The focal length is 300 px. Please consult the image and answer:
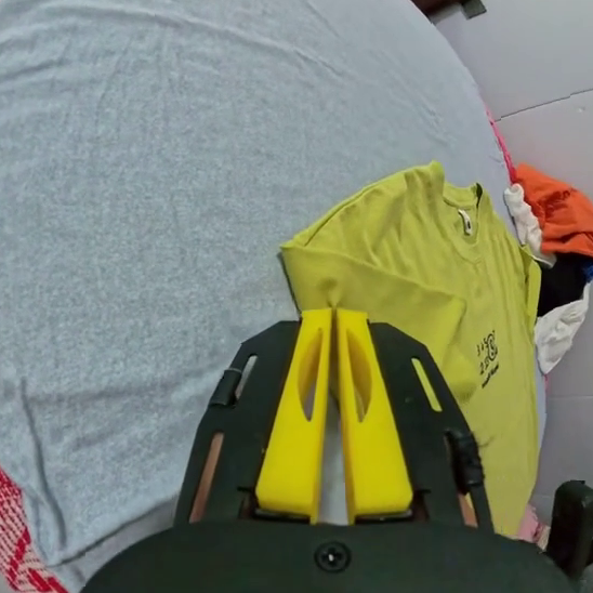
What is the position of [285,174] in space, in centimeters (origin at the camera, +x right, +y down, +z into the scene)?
(-0.8, -7.8, 19.0)

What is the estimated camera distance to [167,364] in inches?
5.11

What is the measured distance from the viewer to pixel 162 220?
13.8 cm

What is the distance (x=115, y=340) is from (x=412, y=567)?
0.129 m

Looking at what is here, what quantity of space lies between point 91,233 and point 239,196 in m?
0.081

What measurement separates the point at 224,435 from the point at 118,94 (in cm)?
17.0

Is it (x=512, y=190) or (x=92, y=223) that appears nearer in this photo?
(x=92, y=223)

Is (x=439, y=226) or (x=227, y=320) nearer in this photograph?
(x=227, y=320)

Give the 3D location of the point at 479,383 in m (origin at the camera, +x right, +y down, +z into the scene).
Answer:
(0.235, 0.110, 0.337)

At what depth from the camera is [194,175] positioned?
151mm

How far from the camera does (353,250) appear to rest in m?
0.210

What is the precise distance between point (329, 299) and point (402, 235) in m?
0.121

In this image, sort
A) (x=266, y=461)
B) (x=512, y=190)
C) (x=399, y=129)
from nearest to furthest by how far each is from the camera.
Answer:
(x=266, y=461) → (x=399, y=129) → (x=512, y=190)

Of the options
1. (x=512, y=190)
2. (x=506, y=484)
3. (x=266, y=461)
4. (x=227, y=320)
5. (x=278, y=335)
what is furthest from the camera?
(x=512, y=190)

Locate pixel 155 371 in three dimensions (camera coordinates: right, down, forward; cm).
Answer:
(-6.3, 3.2, 12.6)

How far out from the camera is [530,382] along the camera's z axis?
527 mm

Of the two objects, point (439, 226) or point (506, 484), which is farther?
point (506, 484)

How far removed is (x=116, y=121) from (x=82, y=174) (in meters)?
0.034

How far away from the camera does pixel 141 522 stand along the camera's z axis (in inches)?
4.10

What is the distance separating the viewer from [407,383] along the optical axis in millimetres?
85

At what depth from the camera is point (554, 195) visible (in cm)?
60.7

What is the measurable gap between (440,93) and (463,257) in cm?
32.7

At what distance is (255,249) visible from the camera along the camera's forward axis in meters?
0.169
